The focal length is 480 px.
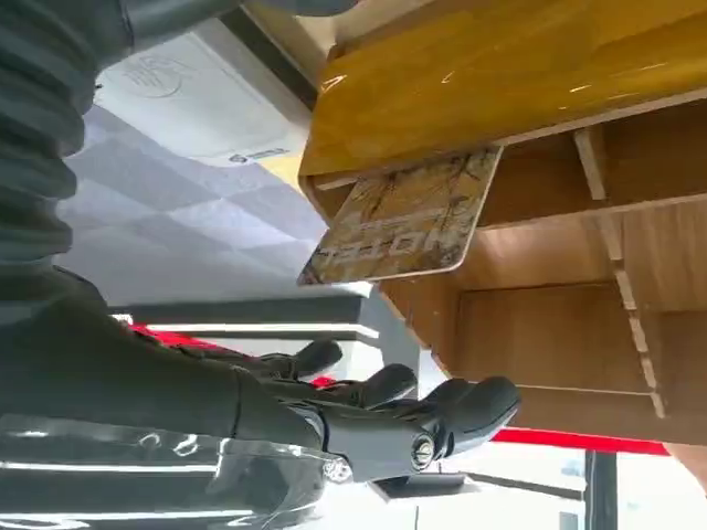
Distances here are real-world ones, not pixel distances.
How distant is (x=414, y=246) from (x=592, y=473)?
3.527 m

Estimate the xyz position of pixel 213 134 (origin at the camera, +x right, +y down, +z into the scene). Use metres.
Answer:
(-0.067, -0.063, 0.238)

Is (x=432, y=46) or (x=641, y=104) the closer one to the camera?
(x=641, y=104)

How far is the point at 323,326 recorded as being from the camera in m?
3.656

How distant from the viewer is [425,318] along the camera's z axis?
24.2 cm

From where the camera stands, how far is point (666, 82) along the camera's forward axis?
0.110 m

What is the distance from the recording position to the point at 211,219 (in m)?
2.582

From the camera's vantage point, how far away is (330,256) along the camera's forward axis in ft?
0.471

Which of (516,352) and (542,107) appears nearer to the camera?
(542,107)

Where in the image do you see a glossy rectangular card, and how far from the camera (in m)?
(402,219), 0.137 m

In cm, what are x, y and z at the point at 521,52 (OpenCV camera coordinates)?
(5.0, -6.3, 13.8)

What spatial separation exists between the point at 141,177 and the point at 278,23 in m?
2.224

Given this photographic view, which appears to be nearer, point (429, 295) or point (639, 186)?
point (639, 186)

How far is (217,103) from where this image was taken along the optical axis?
0.213 metres

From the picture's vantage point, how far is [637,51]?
115 mm

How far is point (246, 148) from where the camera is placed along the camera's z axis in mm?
247

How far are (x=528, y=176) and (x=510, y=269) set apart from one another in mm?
91

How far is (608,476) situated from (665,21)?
3.538m
